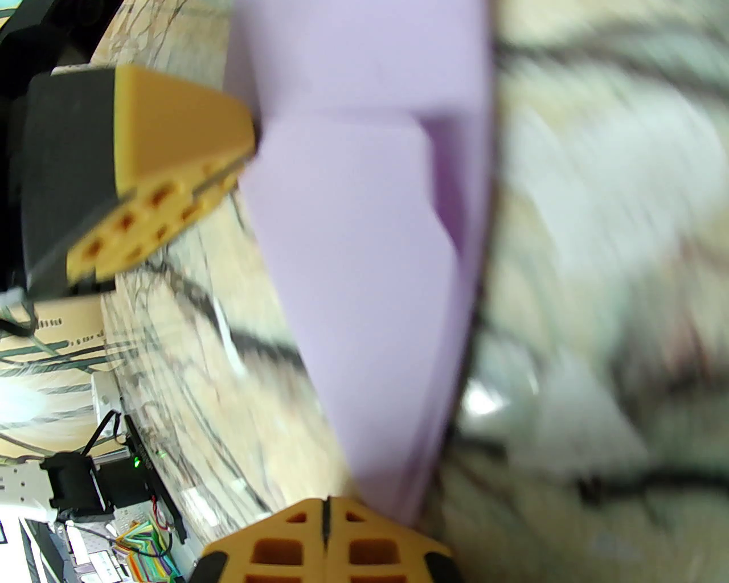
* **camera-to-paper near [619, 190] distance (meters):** 0.036
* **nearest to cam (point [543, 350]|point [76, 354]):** point [543, 350]
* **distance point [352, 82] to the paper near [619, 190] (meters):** 0.054
